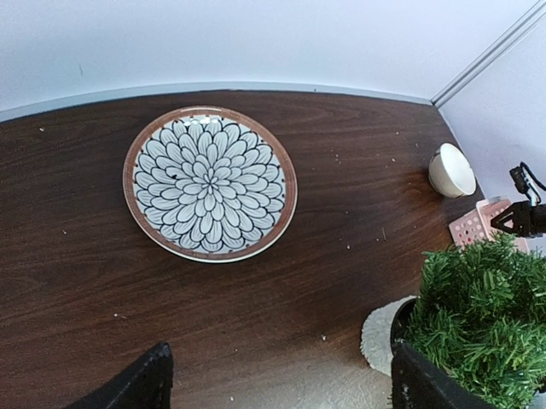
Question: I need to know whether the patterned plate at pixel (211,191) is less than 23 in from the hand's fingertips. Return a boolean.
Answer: true

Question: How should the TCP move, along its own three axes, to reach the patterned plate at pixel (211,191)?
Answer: 3.5 in left, 1.2 in down, 10.1 in forward

